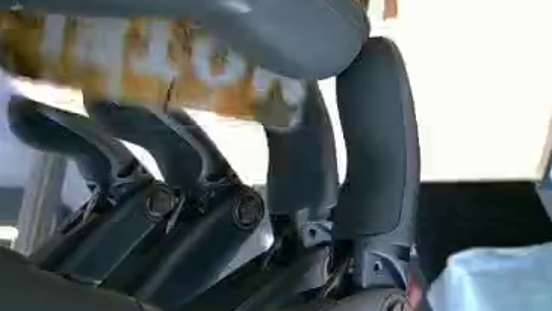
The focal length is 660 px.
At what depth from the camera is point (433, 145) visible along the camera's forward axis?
0.574m

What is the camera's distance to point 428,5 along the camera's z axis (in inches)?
14.74

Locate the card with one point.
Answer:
(164, 61)

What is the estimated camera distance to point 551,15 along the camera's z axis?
36.9 centimetres

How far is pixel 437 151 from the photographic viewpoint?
0.587 meters
